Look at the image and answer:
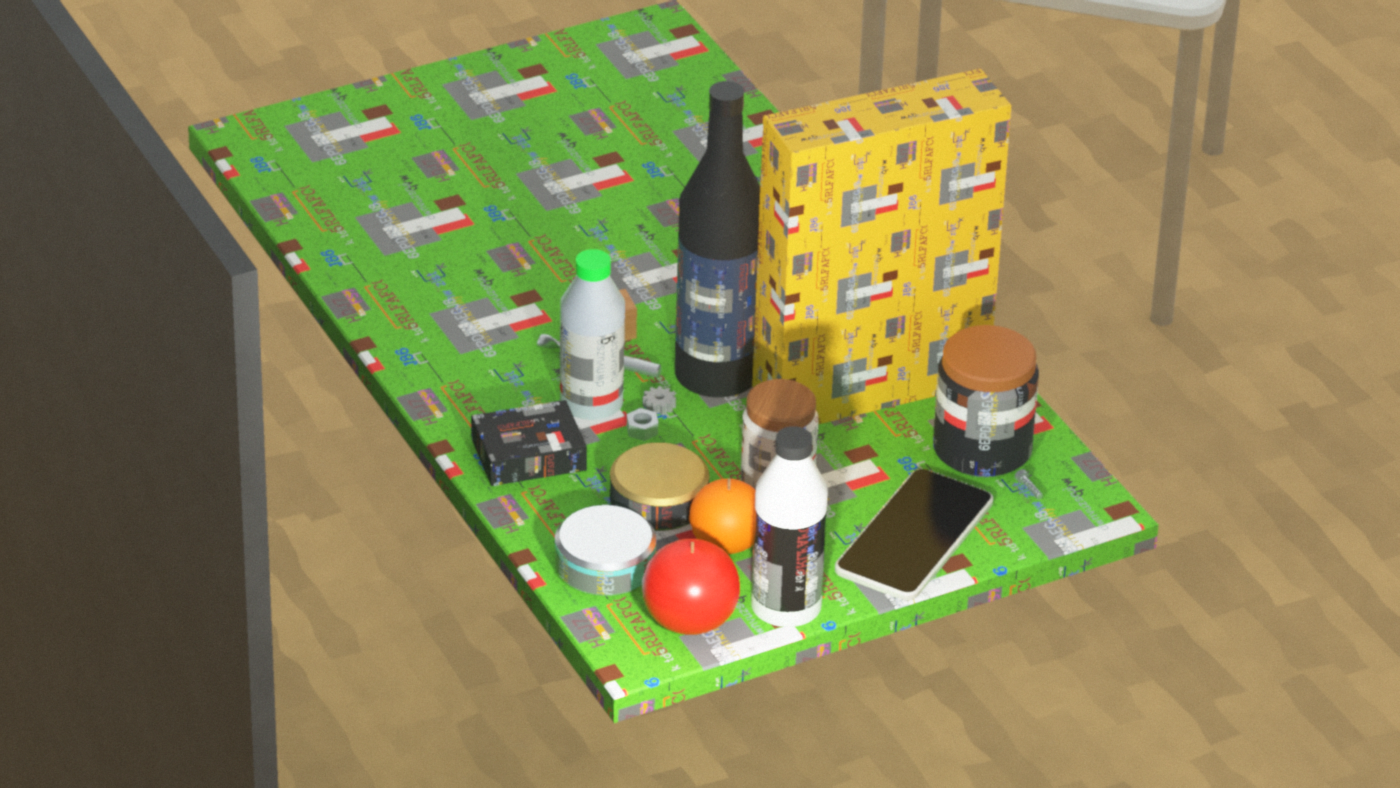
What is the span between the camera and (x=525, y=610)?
5315 mm

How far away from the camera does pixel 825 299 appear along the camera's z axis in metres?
4.050

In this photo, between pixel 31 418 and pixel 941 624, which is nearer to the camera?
pixel 31 418

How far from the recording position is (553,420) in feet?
13.401

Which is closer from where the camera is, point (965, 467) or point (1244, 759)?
point (965, 467)

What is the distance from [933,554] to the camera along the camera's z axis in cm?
398.4

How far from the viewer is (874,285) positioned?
4.063 m

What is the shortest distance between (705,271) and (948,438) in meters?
0.255

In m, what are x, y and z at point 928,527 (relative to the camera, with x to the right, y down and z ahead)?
(0.195, 0.114, 4.013)

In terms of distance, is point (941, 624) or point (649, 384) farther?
point (941, 624)

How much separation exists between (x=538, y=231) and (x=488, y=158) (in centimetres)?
12.7

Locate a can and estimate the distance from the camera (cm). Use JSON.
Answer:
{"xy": [658, 483], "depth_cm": 400.8}

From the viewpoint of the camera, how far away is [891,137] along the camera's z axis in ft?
13.032

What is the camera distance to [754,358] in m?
4.138

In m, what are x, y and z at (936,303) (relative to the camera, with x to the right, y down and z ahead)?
(0.206, -0.079, 4.105)

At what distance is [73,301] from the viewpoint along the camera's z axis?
3792 mm

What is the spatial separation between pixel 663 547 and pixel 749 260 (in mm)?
313

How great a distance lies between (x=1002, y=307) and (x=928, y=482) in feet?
5.738

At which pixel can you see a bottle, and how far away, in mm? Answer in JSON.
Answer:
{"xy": [718, 258], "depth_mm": 4069}
